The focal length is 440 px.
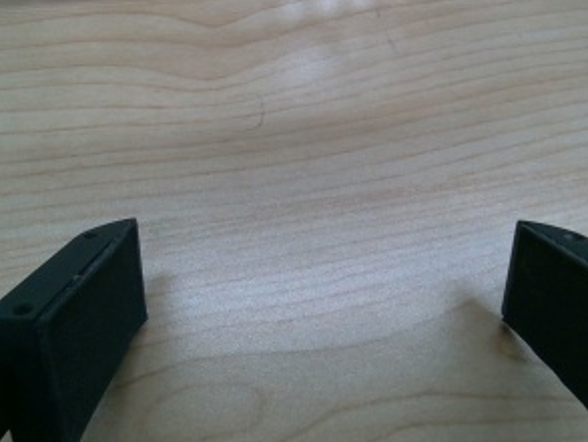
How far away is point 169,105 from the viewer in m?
0.130

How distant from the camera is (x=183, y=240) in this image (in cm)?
10.9

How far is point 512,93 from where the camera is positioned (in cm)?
13.6

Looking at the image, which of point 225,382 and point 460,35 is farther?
point 460,35

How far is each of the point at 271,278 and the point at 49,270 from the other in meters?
0.051

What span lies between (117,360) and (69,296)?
0.020 meters

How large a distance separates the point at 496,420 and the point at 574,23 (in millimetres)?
139

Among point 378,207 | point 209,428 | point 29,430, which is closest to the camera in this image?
point 29,430

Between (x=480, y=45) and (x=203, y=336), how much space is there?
128 millimetres

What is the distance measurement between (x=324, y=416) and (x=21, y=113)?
0.391 ft

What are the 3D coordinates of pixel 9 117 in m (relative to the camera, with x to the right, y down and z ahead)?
(-0.084, -0.031, 0.126)

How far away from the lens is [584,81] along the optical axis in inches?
5.50

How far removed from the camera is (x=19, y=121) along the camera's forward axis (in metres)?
0.125

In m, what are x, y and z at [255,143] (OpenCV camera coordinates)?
(-0.011, -0.022, 0.124)

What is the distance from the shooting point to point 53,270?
6.8 cm

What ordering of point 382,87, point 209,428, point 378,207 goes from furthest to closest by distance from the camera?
1. point 382,87
2. point 378,207
3. point 209,428

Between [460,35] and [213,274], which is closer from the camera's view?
[213,274]

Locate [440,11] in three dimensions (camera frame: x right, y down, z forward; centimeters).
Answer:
(5.2, -7.4, 15.4)

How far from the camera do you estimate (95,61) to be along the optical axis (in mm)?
137

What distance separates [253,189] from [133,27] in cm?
7.8

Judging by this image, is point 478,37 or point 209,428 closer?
point 209,428

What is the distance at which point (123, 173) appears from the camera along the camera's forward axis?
0.118 meters

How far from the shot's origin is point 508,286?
0.093 meters
